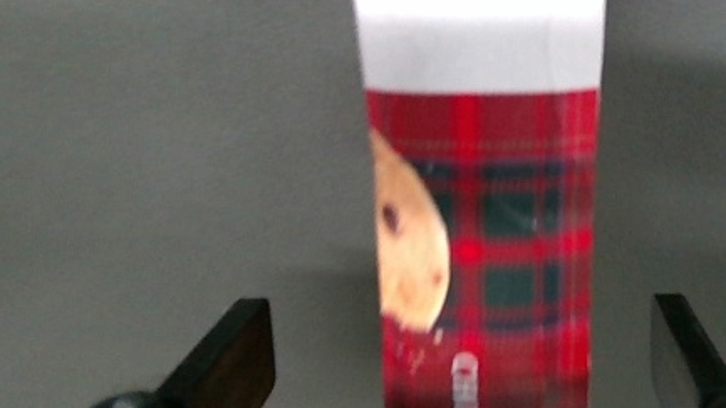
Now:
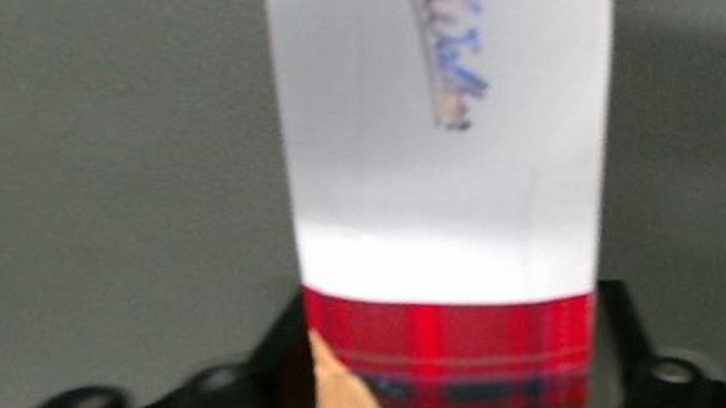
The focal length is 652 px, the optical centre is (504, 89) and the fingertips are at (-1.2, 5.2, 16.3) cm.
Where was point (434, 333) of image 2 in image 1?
[473, 120]
